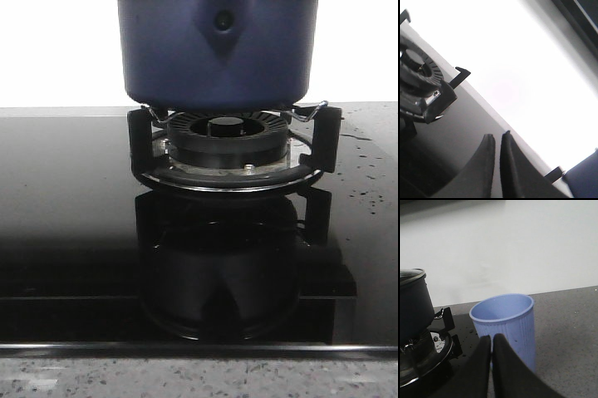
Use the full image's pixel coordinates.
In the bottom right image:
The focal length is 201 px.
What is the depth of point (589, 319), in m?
0.387
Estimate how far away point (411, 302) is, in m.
0.297
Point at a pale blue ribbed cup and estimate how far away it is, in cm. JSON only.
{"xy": [504, 324], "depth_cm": 21.9}
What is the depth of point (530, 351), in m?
0.247
